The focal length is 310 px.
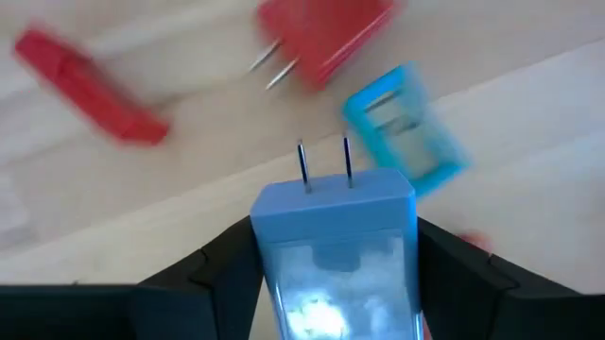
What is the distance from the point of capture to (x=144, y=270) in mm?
169

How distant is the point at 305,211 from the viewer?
82 millimetres

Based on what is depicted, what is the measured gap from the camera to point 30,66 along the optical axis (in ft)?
0.436

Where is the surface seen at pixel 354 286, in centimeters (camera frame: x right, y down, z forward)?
(1.4, 3.2, 8.6)

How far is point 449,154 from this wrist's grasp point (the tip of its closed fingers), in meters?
0.087

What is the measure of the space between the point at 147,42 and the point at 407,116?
0.478ft

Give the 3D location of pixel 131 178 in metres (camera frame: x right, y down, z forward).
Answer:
(-0.095, 0.003, 0.167)

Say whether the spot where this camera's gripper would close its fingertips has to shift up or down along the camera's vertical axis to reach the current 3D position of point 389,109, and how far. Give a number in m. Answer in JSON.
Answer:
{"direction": "up", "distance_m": 0.052}

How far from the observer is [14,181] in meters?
0.166

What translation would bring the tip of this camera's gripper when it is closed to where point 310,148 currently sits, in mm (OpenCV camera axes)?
(-7, -33, 60)

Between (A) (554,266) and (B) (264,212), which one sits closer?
(B) (264,212)

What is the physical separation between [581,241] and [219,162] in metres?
0.212

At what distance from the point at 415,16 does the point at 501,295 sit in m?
0.159

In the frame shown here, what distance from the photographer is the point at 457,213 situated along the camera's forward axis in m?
0.172

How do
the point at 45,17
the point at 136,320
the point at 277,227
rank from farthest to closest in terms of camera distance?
the point at 45,17
the point at 277,227
the point at 136,320

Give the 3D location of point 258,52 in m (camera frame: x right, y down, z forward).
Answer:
(-0.026, -0.066, 0.167)

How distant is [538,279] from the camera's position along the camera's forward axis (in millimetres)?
63

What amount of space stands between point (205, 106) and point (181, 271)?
0.122 meters

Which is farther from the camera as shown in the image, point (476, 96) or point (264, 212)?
point (476, 96)

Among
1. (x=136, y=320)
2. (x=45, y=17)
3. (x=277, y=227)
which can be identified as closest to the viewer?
(x=136, y=320)

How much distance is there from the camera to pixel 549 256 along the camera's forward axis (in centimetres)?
17.4

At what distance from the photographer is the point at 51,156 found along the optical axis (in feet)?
0.544

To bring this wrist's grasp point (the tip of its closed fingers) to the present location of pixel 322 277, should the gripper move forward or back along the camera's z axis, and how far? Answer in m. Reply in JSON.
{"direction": "back", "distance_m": 0.023}

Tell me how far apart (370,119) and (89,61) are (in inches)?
5.85

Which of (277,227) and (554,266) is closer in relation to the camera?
(277,227)

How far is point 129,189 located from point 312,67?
11.9 centimetres

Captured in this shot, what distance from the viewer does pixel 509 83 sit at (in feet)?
0.563
